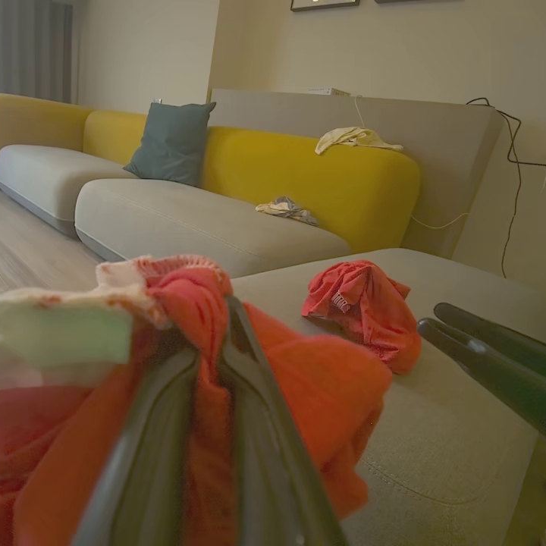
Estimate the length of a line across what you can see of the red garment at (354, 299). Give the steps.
Physical size ≈ 16.6 cm
Endpoints: (316, 276), (420, 340)
Apparent size = √((420 − 316)² + (340 − 276)²) = 122 px
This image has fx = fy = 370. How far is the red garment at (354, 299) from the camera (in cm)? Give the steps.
Distance from the camera = focal length × physical size / apparent size = 370 × 16.6 / 122 = 50.3 cm
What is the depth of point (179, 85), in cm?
253.0
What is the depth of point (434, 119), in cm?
141.3
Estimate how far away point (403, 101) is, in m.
1.479
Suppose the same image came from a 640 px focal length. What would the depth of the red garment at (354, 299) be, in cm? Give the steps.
Distance from the camera = focal length × physical size / apparent size = 640 × 16.6 / 122 = 87.1 cm
